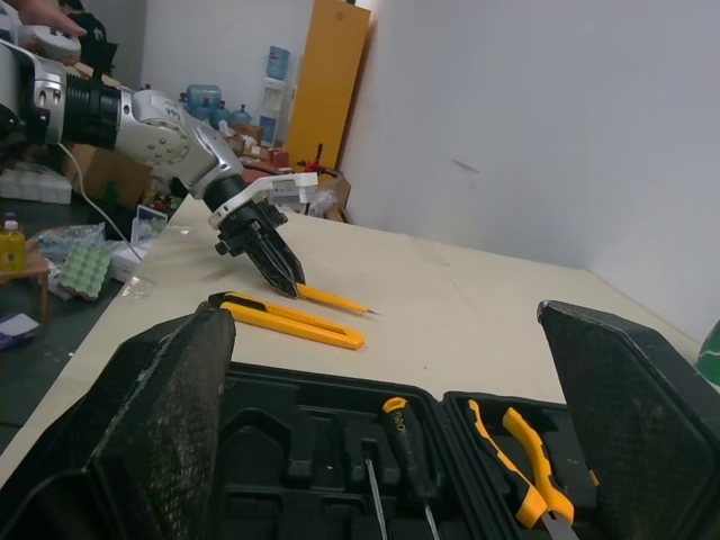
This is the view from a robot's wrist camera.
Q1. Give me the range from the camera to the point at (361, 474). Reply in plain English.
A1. 24.6 cm or so.

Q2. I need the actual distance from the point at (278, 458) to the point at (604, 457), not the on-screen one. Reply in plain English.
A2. Roughly 21.0 cm in a straight line.

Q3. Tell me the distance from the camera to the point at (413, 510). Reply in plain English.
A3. About 23.6 cm from the camera.

